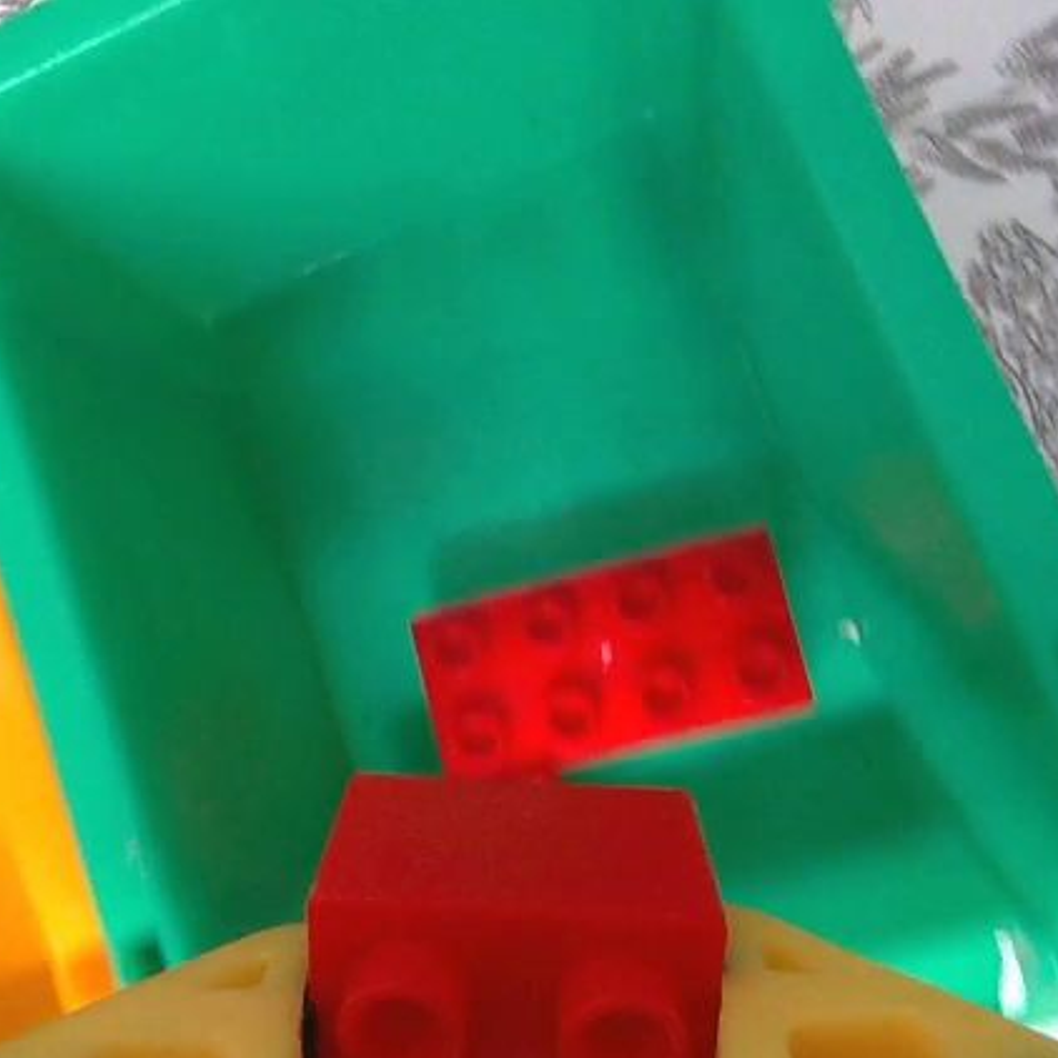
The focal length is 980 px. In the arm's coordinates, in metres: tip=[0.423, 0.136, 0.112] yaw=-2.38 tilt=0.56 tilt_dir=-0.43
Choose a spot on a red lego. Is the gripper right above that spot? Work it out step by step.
Red lego: pixel (517, 938)
Going straight down, the gripper lands at: (501, 971)
Offset right in the image ≈ 0.006 m
Offset up in the image ≈ 0.009 m
Image right, in the arm's axes = (cos(yaw), sin(yaw)) = (cos(-2.38), sin(-2.38)) = (-0.724, -0.690)
Image up, in the arm's axes = (-sin(yaw), cos(yaw)) = (0.690, -0.724)
Move = offset right × image right + offset up × image up = 0.006 × (-0.724, -0.690) + 0.009 × (0.690, -0.724) = (0.002, -0.011) m
Goal = tip + move = (0.423, 0.136) + (0.002, -0.011) = (0.425, 0.125) m
Distance to move = √(0.002² + (-0.011)²) = 0.011 m
Lined up (within 0.02 m)? 0.011 < 0.02, so yes
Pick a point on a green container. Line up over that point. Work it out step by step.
Green container: pixel (349, 317)
Going straight down, the gripper lands at: (501, 971)
Offset right in the image ≈ -0.050 m
Offset up in the image ≈ 0.101 m
Image right, in the arm's axes = (cos(yaw), sin(yaw)) = (cos(-2.38), sin(-2.38)) = (-0.724, -0.690)
Image up, in the arm's axes = (-sin(yaw), cos(yaw)) = (0.690, -0.724)
Move = offset right × image right + offset up × image up = -0.050 × (-0.724, -0.690) + 0.101 × (0.690, -0.724) = (0.106, -0.039) m
Goal = tip + move = (0.423, 0.136) + (0.106, -0.039) = (0.529, 0.097) m
Distance to move = √(0.106² + (-0.039)²) = 0.113 m
Lined up to begin with (within 0.02 m)? 0.113 ≥ 0.02, so no
